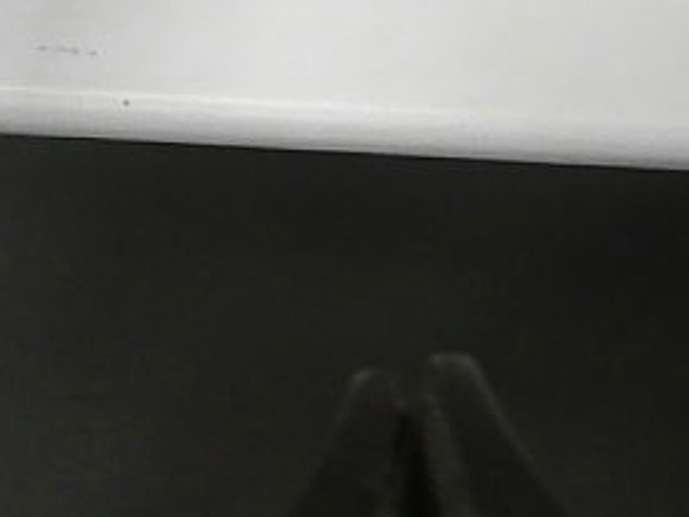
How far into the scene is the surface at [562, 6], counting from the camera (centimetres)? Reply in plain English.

Roughly 43.0cm.

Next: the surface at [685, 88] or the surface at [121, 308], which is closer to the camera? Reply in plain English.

The surface at [685, 88], I think.

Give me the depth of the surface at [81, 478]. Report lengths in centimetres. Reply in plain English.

The surface at [81, 478] sits about 114.6cm away.

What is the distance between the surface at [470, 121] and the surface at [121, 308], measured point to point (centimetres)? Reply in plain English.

approx 82.4cm

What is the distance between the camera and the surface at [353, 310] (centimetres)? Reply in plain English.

Roughly 117.5cm.

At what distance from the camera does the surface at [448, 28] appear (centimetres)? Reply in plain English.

It's roughly 42.8cm from the lens.

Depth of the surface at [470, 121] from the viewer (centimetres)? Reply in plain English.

I'd estimate 41.5cm.

